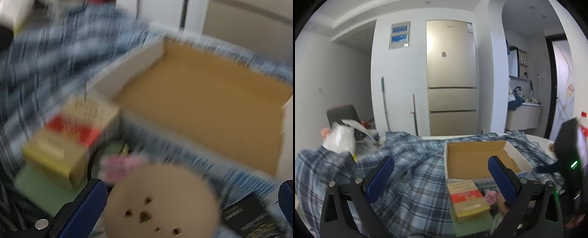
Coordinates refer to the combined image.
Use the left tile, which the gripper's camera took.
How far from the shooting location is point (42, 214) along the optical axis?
6.16 inches

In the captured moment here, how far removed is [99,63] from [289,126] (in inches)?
12.28

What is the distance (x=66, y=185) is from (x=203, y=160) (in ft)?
0.408

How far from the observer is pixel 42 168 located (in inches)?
5.99

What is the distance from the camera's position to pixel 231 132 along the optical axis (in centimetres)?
23.9

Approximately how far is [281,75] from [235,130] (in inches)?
7.87

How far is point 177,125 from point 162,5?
64.03 inches

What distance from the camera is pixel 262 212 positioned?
147mm

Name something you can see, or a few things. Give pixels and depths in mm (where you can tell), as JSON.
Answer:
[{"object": "black packet", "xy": [258, 224], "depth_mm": 138}, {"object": "round tan plush", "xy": [160, 214]}, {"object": "open cardboard box", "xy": [209, 108], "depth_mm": 267}]

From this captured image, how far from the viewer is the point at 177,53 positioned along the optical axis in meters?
0.335

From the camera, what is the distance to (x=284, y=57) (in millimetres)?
895

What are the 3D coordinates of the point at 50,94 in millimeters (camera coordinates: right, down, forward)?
(-146, -36, 281)

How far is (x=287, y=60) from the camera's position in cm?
89.5

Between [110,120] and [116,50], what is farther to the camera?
[116,50]

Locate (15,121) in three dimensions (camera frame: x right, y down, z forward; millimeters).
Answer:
(-178, 3, 234)

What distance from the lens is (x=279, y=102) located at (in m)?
0.275

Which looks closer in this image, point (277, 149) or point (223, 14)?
point (277, 149)

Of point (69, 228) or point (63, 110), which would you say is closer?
point (69, 228)
